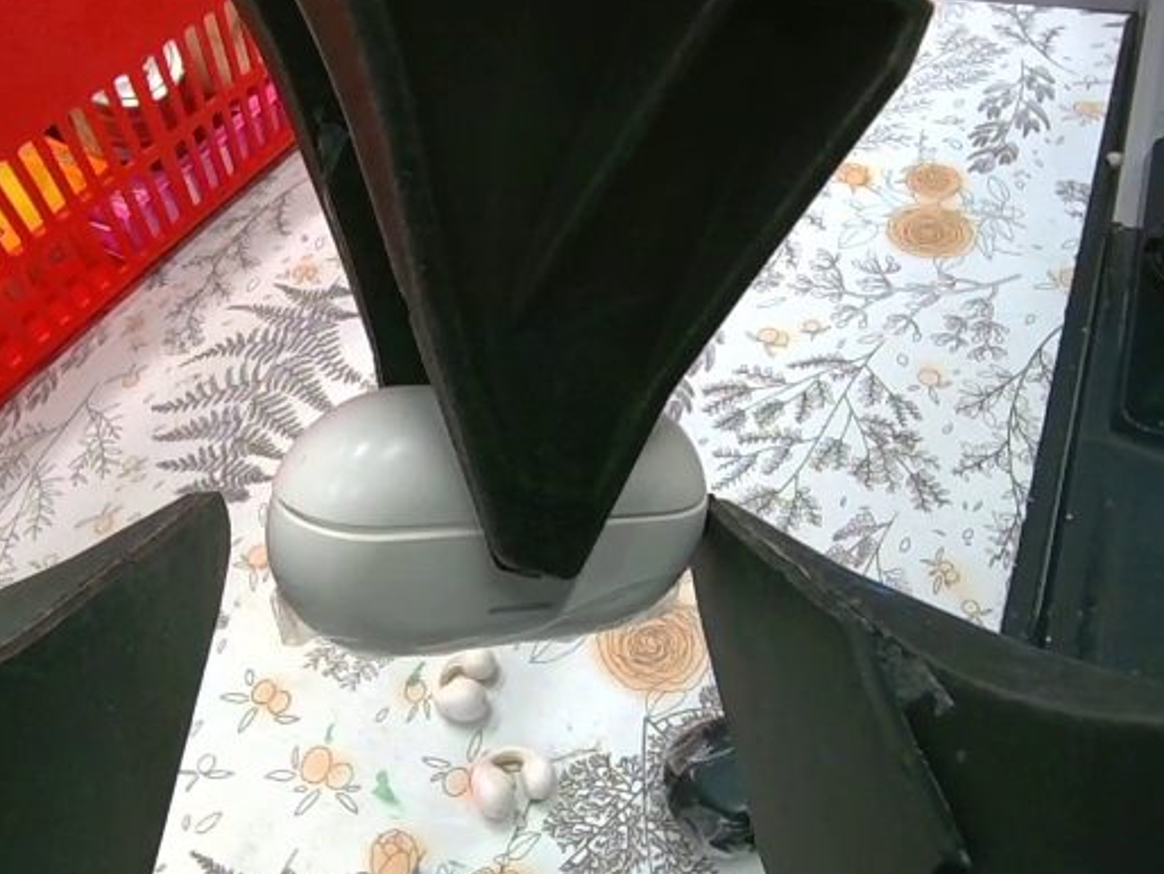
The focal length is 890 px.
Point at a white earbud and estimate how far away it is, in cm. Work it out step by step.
Position in the image: (508, 773)
Edges: (473, 796), (546, 760)
Span in the image = √((546 − 473)² + (796 − 760)²) = 81 px
Actual span ≈ 2.7 cm
Depth = focal length × actual span ÷ span in the image = 890 × 2.7 ÷ 81 = 29.7 cm
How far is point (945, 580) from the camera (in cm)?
32.2
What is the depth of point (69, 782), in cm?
9.2
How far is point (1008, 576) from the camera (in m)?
0.320
